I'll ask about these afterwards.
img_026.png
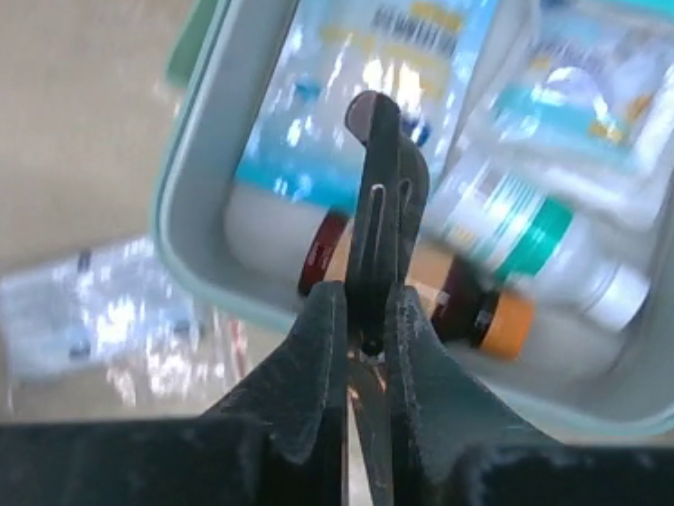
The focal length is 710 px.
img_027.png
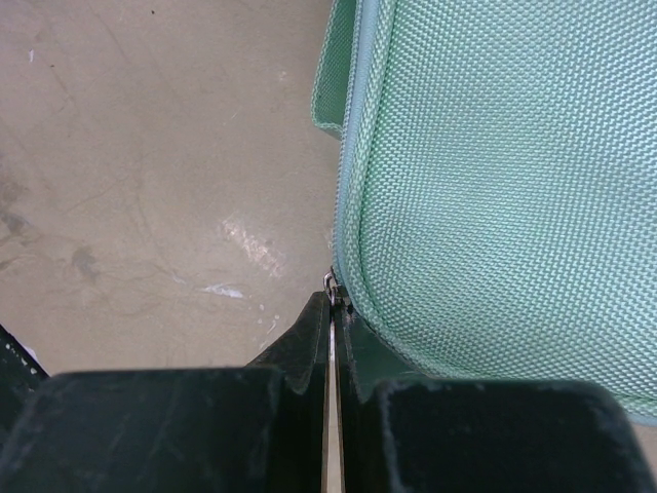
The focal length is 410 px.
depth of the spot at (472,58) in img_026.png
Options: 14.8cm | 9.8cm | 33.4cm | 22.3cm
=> 33.4cm
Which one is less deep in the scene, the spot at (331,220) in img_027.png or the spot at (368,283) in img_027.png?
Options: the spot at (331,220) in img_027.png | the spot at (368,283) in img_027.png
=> the spot at (368,283) in img_027.png
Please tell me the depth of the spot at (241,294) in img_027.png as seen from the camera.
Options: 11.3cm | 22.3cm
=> 22.3cm
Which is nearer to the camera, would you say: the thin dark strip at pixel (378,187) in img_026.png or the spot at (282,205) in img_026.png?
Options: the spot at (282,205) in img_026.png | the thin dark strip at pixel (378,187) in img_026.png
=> the thin dark strip at pixel (378,187) in img_026.png
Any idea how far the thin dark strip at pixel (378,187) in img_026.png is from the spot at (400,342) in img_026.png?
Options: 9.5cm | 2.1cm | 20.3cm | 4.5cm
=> 4.5cm
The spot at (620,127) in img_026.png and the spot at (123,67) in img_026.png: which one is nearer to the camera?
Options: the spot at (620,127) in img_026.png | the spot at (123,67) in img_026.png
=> the spot at (620,127) in img_026.png
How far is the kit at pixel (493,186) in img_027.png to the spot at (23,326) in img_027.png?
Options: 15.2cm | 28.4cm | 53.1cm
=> 28.4cm
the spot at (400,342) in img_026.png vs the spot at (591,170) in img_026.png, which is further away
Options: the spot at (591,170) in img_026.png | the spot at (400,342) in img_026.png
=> the spot at (591,170) in img_026.png
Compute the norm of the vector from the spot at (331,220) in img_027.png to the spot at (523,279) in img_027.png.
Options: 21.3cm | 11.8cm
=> 11.8cm
